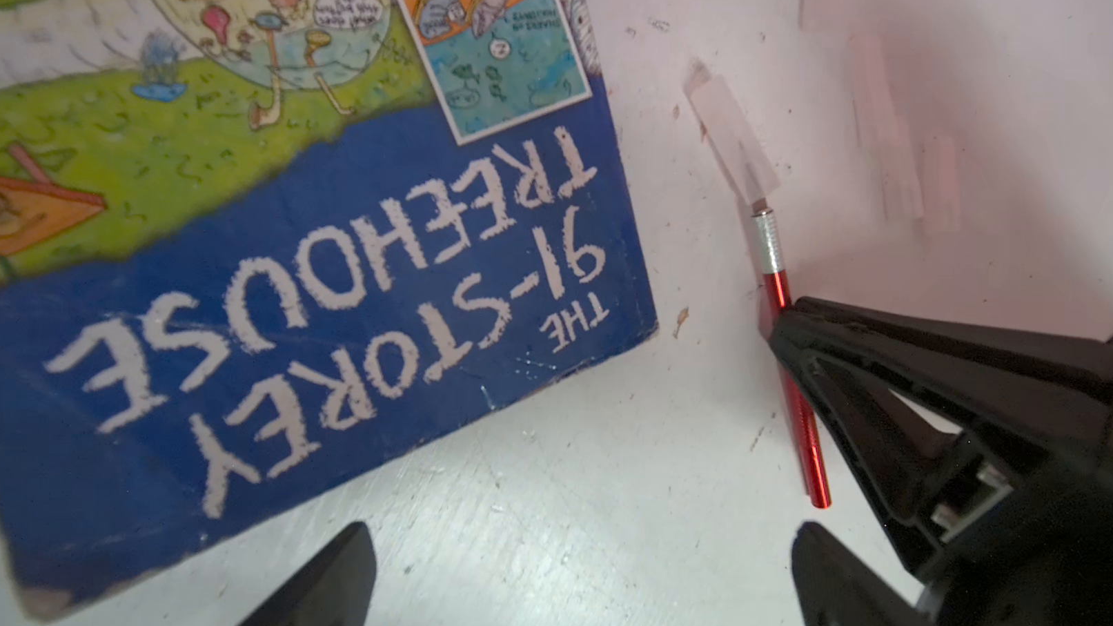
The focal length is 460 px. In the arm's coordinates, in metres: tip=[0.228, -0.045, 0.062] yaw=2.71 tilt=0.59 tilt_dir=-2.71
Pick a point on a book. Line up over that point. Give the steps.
Book: pixel (277, 217)
Going straight down, the gripper lands at: (516, 461)
Offset right in the picture ≈ -0.055 m
Offset up in the picture ≈ 0.064 m
Picture right, in the arm's axes = (cos(yaw), sin(yaw)) = (cos(2.71), sin(2.71)) = (-0.908, 0.418)
Picture up, in the arm's axes = (-sin(yaw), cos(yaw)) = (-0.418, -0.908)
Move = offset right * picture right + offset up * picture up = -0.055 * (-0.908, 0.418) + 0.064 * (-0.418, -0.908) = (0.023, -0.081) m
Goal = tip + move = (0.228, -0.045) + (0.023, -0.081) = (0.251, -0.126) m
Length of the move = sqrt(0.023^2 + (-0.081)^2) = 0.084 m
Lined up before the move (within 0.02 m)? 0.084 >= 0.02, so no
